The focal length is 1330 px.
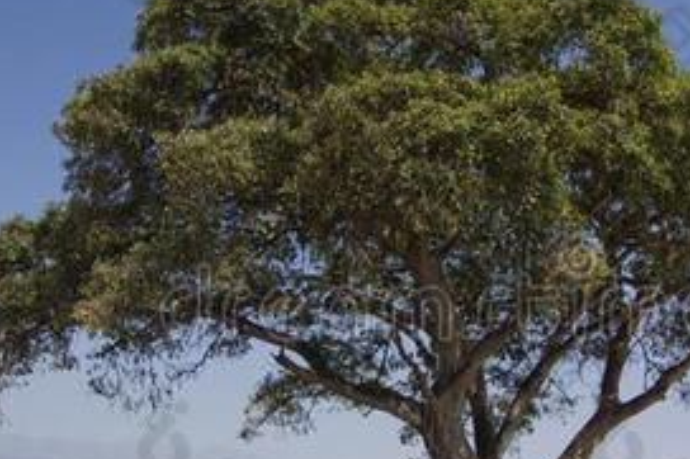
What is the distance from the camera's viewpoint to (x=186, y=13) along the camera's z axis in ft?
90.4

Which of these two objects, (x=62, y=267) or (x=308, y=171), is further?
(x=62, y=267)

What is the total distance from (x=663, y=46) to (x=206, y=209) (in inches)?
373

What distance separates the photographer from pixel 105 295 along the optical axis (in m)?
24.6

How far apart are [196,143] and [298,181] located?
6.24ft

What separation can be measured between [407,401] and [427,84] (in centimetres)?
848

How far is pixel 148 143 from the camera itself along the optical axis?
27.5 metres

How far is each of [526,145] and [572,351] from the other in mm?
10436

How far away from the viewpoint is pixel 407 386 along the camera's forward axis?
102 feet

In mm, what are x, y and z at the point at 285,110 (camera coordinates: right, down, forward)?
(-1150, -2327, 26210)

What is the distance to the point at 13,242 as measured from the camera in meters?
29.8

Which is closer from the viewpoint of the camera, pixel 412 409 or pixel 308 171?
pixel 308 171

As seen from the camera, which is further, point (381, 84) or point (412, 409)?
point (412, 409)

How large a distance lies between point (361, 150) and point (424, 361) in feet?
25.5

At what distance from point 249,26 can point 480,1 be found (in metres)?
4.94

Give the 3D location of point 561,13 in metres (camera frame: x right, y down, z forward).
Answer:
(4.21, -4.19, 25.65)

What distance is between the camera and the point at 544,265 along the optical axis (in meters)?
25.2

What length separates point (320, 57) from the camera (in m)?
26.8

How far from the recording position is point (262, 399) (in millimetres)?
33962

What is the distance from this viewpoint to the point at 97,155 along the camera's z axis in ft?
90.7

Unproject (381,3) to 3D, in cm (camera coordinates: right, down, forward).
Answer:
(75, -451, 2670)
